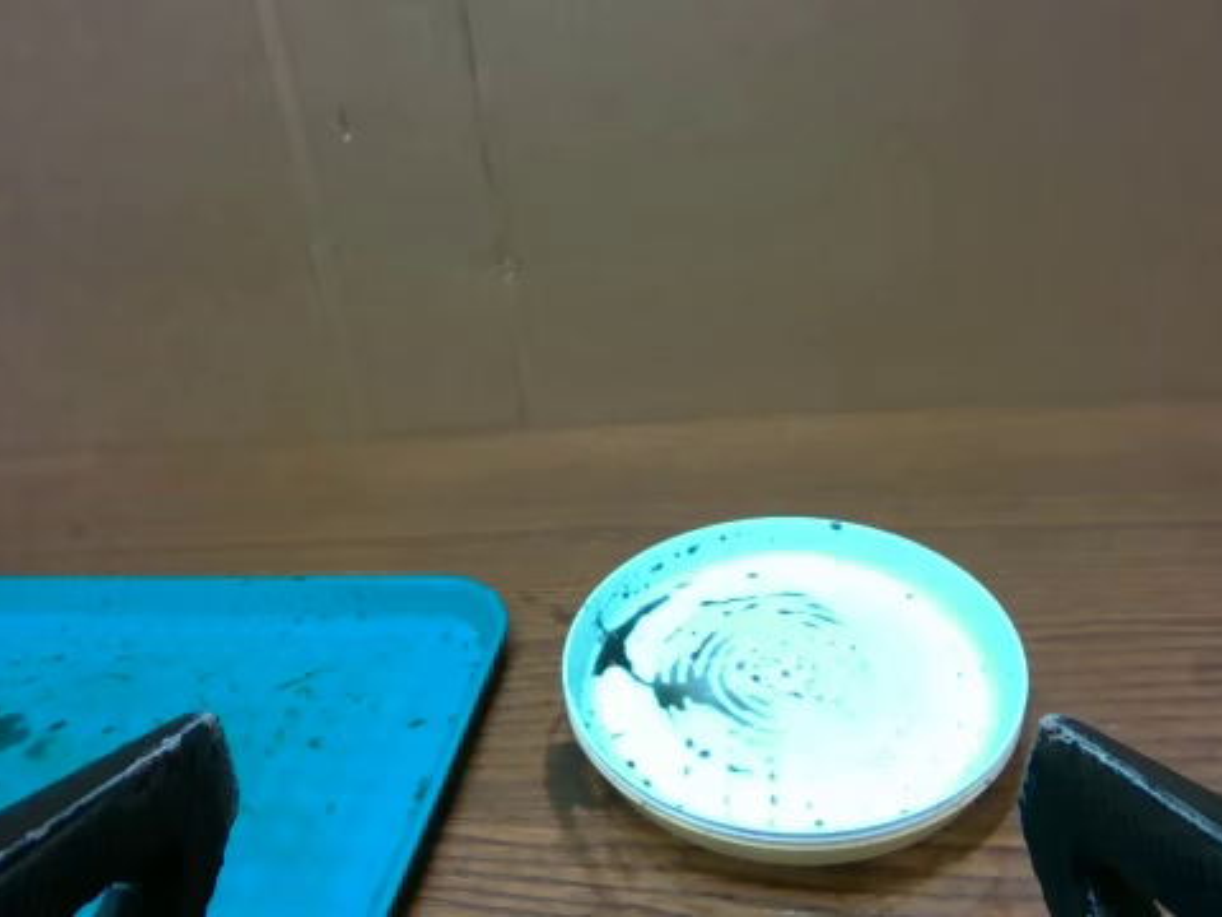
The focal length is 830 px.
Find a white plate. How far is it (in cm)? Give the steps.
Position in the image: (798, 663)
Endpoints: (563, 690), (1027, 690)
Size in the image = 1027 − 563 = 464 px
Physical size ≈ 17.8 cm
Distance = focal length × physical size / size in the image = 830 × 17.8 / 464 = 31.8 cm
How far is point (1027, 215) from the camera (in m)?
0.54
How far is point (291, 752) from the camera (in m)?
0.35
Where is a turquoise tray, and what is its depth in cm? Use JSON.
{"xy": [24, 666], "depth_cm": 42.8}
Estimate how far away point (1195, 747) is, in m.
0.30
